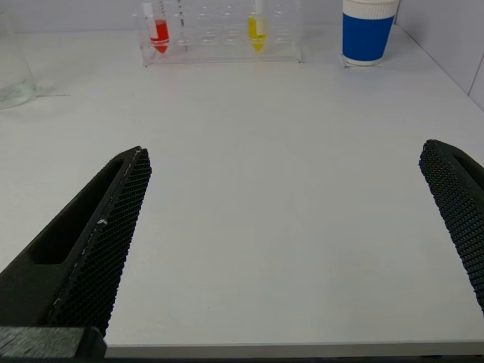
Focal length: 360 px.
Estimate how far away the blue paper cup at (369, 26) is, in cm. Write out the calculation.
Real size ≈ 6.3 cm
Edge pixels: (343, 26), (391, 26)
Size in the image = 391 - 343 = 48 px
Depth = focal length · real size / size in the image = 360 · 6.3 / 48 = 47.2 cm
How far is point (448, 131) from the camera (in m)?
0.381
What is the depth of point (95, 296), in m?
0.082
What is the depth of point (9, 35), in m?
0.418
